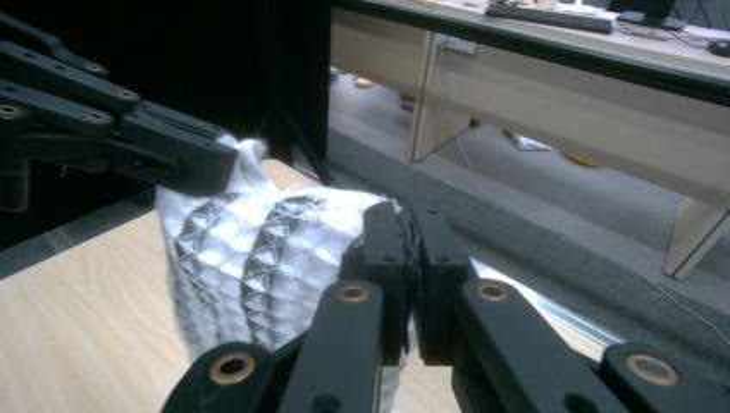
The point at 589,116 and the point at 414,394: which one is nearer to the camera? the point at 414,394
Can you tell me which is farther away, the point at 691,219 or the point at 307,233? the point at 691,219
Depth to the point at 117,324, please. roughly 0.43m
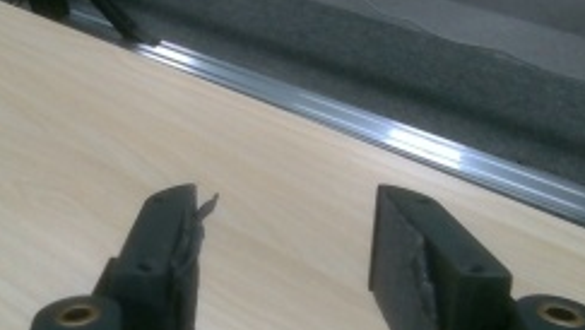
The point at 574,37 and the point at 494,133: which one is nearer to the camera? the point at 494,133
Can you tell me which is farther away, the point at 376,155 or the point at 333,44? the point at 333,44
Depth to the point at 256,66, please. roughly 1.43m
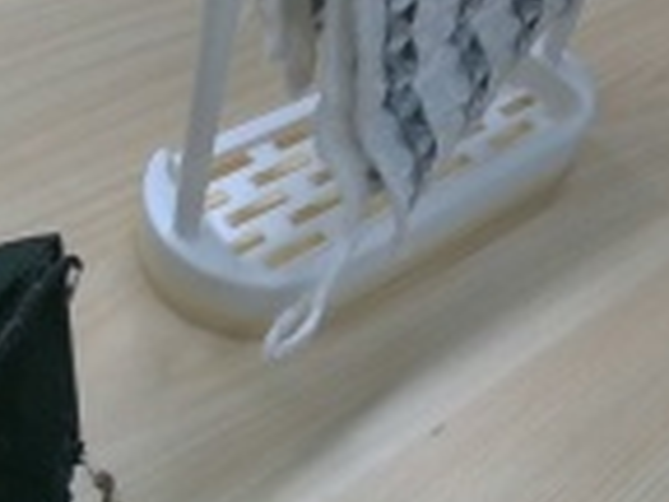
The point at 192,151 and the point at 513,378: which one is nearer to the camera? the point at 192,151
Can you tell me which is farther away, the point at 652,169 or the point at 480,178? the point at 652,169
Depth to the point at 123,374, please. roughly 0.27m
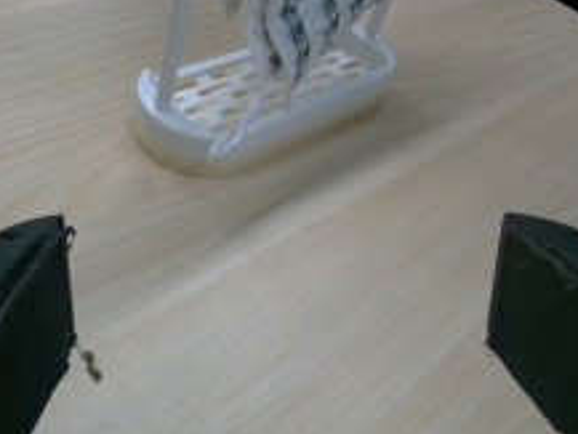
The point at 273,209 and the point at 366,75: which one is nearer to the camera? the point at 273,209
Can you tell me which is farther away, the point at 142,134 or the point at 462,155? the point at 462,155
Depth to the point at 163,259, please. roughly 0.23m
